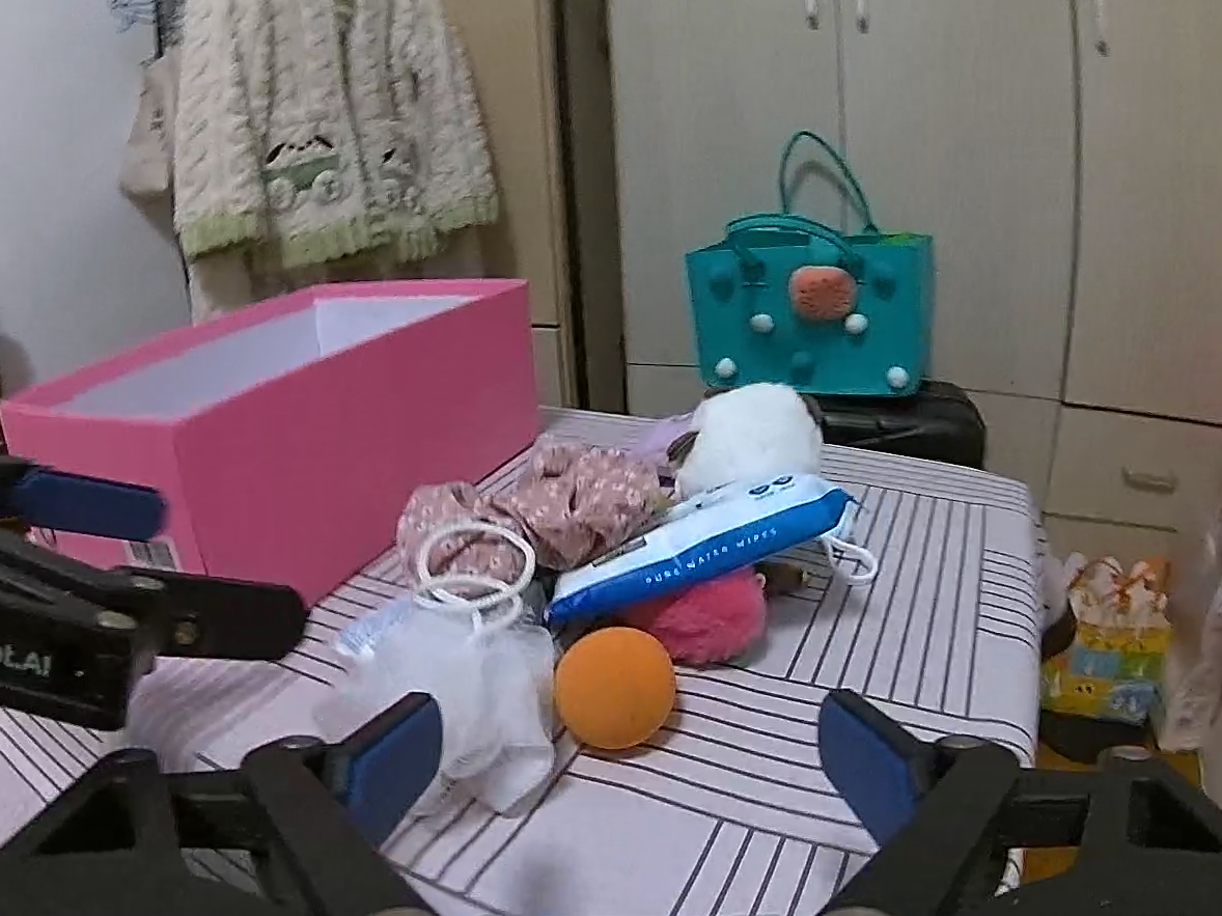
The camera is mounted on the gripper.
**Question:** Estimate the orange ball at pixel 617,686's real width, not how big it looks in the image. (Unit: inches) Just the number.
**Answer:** 1.5

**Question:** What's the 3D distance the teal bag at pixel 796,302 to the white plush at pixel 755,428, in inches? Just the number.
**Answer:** 23.6

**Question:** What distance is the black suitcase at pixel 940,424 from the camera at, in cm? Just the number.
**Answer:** 91.4

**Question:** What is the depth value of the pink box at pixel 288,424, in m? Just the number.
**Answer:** 0.310

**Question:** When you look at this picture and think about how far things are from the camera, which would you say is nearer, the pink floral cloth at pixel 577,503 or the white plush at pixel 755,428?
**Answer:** pink floral cloth

